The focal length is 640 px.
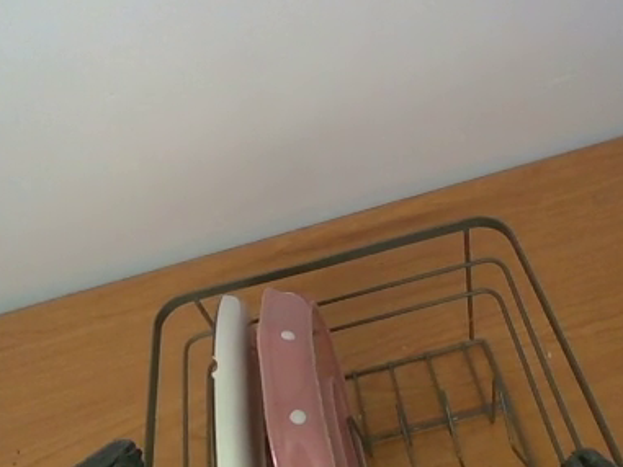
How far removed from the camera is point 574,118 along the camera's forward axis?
61.1 cm

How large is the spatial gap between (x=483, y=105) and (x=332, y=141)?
143 mm

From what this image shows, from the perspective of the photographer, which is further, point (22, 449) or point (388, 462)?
point (22, 449)

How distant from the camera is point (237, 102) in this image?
548mm

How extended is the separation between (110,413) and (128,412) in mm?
17

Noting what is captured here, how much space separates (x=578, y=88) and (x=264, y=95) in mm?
292

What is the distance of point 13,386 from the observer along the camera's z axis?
0.594 meters

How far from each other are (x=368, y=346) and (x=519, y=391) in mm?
126

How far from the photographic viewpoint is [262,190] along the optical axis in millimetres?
618

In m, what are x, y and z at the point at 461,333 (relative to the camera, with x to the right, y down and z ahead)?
(0.123, 0.082, 0.515)

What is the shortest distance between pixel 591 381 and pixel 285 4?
0.366 metres

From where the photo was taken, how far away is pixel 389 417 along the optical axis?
18.92 inches

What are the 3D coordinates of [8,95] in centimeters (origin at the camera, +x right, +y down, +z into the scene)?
(-23.7, -10.8, 51.6)

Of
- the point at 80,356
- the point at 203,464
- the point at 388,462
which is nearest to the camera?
the point at 388,462

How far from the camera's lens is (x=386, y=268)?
0.581 metres

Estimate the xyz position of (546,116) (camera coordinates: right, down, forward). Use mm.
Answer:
(226, -112, 605)

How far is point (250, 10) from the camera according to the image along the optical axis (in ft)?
1.626

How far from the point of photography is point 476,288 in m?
0.541

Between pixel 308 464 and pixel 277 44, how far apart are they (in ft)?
1.143

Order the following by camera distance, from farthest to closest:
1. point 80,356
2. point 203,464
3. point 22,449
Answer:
point 80,356
point 22,449
point 203,464

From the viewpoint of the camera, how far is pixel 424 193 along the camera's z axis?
25.06 inches

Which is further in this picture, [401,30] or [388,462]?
[401,30]

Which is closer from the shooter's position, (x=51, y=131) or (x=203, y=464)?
(x=203, y=464)
